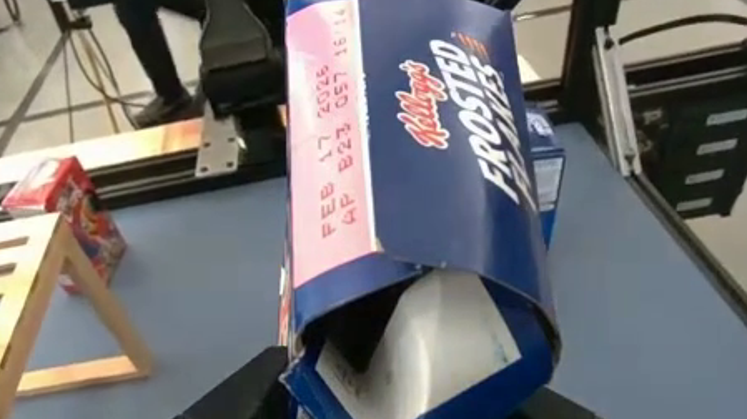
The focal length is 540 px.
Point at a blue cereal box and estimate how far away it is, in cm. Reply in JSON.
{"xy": [420, 330], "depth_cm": 6.9}
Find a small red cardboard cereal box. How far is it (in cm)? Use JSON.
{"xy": [57, 188], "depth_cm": 47.4}
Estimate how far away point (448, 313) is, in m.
0.070
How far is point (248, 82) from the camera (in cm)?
55.2
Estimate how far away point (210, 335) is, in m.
0.478
